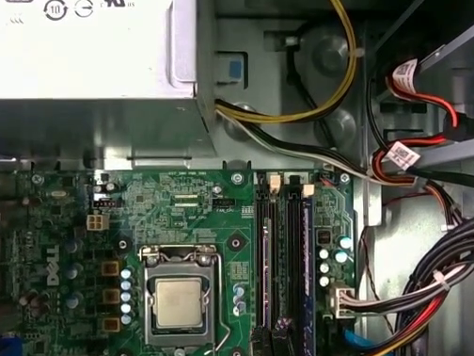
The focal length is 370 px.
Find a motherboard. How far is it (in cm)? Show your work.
Position in the image: (140, 276)
Opposite edges: (2, 295), (336, 292)
Size in the image = √((336 - 2)² + (295 - 292)²) = 334 px
True size ≈ 21.8 cm
Distance = focal length × true size / size in the image = 370 × 21.8 / 334 = 24.1 cm
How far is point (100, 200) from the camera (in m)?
0.244
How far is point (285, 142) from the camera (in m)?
0.249
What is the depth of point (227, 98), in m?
0.262
